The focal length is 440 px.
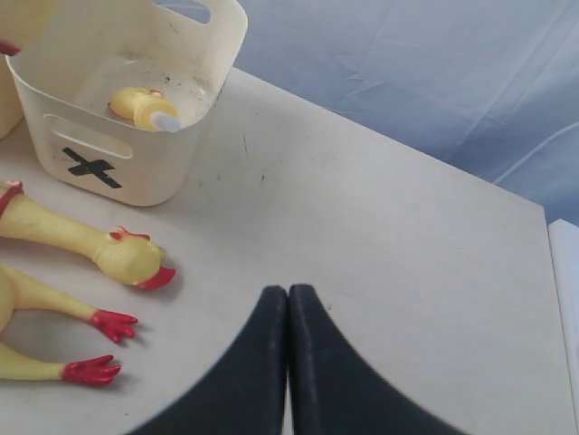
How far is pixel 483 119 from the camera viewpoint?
769 mm

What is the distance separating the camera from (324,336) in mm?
88

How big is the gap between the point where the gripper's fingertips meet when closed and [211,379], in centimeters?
4.7

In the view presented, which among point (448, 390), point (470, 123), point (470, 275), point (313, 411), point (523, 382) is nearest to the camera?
point (313, 411)

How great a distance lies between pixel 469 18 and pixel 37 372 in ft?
2.232

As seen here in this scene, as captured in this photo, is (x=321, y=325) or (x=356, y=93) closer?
(x=321, y=325)

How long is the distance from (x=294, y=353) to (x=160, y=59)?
611mm

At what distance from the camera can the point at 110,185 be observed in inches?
18.28

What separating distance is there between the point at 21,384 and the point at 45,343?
0.037 meters

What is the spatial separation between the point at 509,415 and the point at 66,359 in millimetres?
469

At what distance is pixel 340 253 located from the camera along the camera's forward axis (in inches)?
21.91

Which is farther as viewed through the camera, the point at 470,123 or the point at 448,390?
the point at 470,123

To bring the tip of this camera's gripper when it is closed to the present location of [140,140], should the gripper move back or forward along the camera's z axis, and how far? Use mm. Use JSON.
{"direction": "forward", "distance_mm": 272}

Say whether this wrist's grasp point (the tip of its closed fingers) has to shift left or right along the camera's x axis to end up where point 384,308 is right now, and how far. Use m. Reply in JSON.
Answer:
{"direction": "right", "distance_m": 0.115}

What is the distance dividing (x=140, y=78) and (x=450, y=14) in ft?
1.484

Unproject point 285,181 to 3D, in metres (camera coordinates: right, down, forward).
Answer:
(-0.004, -0.023, 0.594)

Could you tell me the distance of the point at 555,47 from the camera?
64.3 cm

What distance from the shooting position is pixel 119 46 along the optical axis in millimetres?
603

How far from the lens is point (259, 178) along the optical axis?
0.584m

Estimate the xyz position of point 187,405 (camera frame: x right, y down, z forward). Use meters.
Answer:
(-0.015, 0.030, 0.066)

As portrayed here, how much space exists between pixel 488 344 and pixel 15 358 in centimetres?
50.6

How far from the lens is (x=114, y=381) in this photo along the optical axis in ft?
1.314

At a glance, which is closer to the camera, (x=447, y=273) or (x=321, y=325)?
(x=321, y=325)

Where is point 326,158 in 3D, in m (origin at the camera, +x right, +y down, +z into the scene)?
(0.055, -0.059, 0.644)

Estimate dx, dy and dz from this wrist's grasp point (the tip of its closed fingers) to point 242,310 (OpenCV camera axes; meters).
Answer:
(-0.048, 0.087, 0.354)

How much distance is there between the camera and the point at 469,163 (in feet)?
2.784

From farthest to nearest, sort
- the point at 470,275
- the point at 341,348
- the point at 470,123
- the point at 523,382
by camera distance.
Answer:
the point at 470,123
the point at 470,275
the point at 523,382
the point at 341,348
